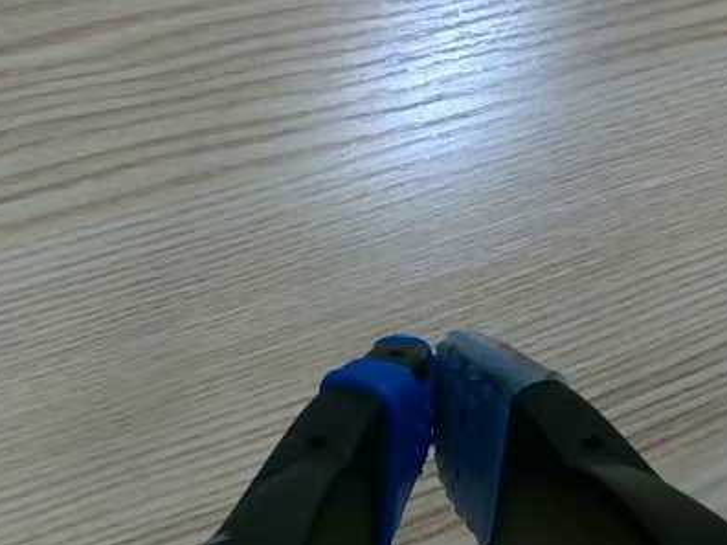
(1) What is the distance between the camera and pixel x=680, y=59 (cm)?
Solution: 17.6 cm
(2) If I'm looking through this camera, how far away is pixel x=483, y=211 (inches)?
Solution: 6.3 in
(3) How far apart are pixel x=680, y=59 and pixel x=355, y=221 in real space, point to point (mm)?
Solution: 90 mm
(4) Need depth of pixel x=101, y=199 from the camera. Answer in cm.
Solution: 15.1 cm
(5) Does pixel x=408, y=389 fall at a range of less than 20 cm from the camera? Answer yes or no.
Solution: Yes
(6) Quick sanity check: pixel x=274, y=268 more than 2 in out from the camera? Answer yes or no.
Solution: Yes
